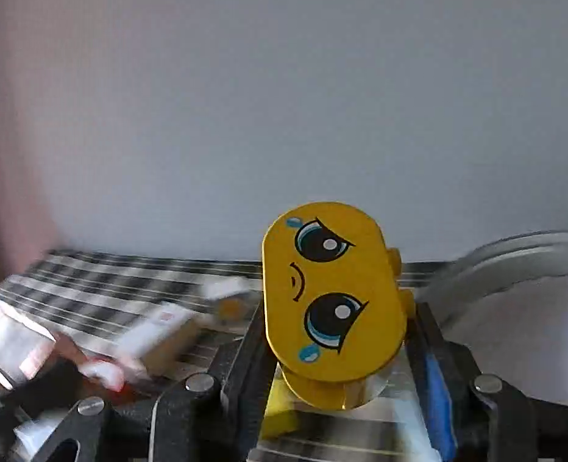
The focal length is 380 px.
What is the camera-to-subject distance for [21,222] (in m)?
0.678

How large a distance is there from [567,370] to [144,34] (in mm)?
539

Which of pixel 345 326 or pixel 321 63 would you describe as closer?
pixel 345 326

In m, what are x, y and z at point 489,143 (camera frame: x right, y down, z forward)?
(0.192, -0.083, 0.309)

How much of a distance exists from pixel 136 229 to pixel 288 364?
488mm

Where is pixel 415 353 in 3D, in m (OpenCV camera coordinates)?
(0.036, 0.035, 0.097)

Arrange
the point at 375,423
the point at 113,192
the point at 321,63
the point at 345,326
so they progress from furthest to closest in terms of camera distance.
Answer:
the point at 113,192, the point at 321,63, the point at 375,423, the point at 345,326

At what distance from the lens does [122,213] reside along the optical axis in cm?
52.4

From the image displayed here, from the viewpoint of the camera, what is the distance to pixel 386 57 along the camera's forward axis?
312mm

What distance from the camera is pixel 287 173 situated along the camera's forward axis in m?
0.402

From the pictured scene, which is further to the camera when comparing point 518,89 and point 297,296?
point 518,89

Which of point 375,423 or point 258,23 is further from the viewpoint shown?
point 258,23

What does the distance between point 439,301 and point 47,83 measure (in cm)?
63.0

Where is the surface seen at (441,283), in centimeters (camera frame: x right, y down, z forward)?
(11.3, 3.9, 25.2)

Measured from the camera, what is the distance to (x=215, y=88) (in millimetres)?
390

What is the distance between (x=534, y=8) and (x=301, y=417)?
388 millimetres

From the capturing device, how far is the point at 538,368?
0.203 meters

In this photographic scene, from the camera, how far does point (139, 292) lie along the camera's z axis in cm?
42.8

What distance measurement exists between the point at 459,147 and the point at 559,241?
0.131 meters

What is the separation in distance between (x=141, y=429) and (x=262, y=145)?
0.353 metres

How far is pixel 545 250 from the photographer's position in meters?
0.261

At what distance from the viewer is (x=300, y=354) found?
0.092 m

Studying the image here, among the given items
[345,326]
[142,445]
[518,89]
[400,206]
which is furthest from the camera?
[400,206]
